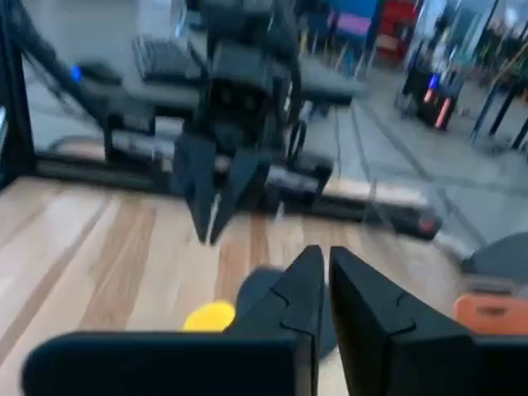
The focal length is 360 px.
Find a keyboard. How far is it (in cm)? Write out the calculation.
Location: (166, 65)
Edges: (135, 58), (196, 63)
Size in the image = √((196 − 135)² + (63 − 58)²) = 61 px
True size ≈ 15.7 cm
Distance = focal length × true size ÷ size in the image = 360 × 15.7 ÷ 61 = 92.7 cm
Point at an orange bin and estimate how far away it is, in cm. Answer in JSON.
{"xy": [504, 315], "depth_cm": 44.5}
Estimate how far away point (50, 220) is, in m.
0.488
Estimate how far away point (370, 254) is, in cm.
59.2
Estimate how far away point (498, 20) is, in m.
4.366
